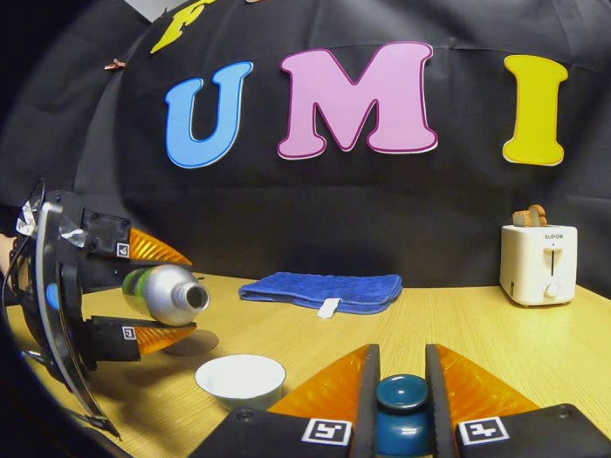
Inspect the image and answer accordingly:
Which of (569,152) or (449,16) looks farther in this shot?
(449,16)

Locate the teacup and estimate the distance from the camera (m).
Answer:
[241, 379], 0.215 m

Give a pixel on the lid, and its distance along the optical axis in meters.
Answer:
[401,413], 0.084 meters

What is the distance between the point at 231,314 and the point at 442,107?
689 mm

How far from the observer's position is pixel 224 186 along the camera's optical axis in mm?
811

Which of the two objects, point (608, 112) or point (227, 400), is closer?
point (227, 400)

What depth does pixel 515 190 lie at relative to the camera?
0.516m

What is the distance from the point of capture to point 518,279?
15.97 inches

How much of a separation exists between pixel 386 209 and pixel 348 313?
0.297 metres

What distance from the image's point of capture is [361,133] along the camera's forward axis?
0.629 m

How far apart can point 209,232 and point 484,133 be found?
2.770ft

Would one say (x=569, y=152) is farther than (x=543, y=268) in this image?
Yes

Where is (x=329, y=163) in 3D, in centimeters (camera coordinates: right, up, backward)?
(5.4, 18.3, -67.8)

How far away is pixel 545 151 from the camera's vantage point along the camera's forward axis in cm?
44.6

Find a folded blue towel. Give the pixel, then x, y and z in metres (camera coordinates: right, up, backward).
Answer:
(321, 291), at (0.031, -0.158, -0.614)

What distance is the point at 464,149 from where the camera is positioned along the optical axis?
542 mm

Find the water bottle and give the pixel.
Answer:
[165, 294]

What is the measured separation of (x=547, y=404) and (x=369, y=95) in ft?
2.393

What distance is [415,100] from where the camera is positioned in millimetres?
556

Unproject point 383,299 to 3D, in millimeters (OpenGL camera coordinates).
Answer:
(151, -163, -533)

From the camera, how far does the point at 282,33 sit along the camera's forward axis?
659 mm

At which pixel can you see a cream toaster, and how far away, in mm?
[538,263], 364 mm
